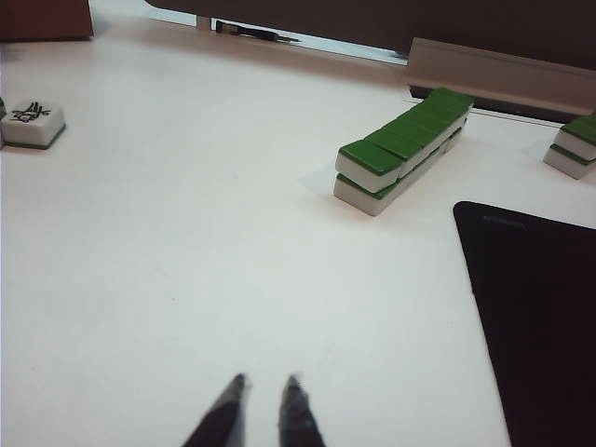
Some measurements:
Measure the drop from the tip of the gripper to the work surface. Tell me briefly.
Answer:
I'd estimate 11.5cm.
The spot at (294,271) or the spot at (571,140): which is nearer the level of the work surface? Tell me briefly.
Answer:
The spot at (294,271) is lower.
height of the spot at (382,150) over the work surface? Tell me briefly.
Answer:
Its height is 4.4cm.
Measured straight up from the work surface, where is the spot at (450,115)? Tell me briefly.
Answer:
It's 4.4cm up.
